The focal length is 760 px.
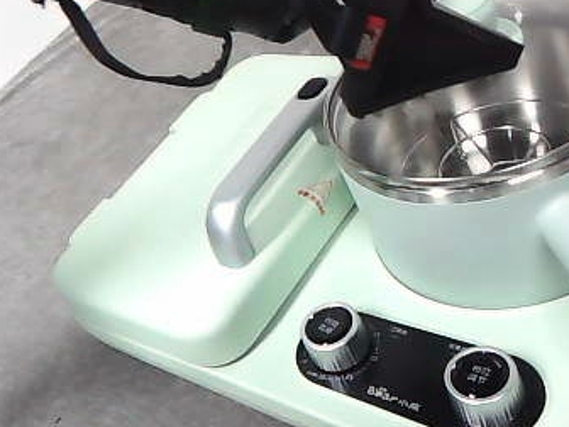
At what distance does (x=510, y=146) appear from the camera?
16.69 inches

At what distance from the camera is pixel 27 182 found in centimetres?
79.9

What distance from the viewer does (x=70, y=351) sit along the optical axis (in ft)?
1.912

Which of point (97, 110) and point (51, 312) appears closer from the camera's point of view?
point (51, 312)

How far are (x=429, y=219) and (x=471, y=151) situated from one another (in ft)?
0.278

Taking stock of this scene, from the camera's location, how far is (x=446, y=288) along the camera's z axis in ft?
1.326

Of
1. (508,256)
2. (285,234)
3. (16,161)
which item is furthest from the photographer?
(16,161)

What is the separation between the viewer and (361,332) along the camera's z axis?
403 millimetres

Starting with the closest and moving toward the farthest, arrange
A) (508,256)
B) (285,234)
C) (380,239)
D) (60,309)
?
(508,256) → (380,239) → (285,234) → (60,309)

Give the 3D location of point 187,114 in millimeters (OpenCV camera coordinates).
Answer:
(-77, -78, 611)

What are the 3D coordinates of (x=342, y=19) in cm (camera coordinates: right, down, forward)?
(2.5, -8.4, 34.1)

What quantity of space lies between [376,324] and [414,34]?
0.510ft

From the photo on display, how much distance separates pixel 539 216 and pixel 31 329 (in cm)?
43.1

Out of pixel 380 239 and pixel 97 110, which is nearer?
pixel 380 239

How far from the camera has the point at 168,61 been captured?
88.0 cm

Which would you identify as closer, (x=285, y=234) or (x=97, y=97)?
(x=285, y=234)

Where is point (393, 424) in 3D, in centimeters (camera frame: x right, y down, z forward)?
(5.4, 10.5, 37.4)

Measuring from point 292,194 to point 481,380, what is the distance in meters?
0.169

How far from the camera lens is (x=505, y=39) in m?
0.366

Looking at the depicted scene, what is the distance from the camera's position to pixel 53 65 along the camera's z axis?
99.5 centimetres

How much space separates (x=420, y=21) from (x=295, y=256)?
163mm

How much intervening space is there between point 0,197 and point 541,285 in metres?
0.595

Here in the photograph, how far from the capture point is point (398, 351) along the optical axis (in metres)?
0.403
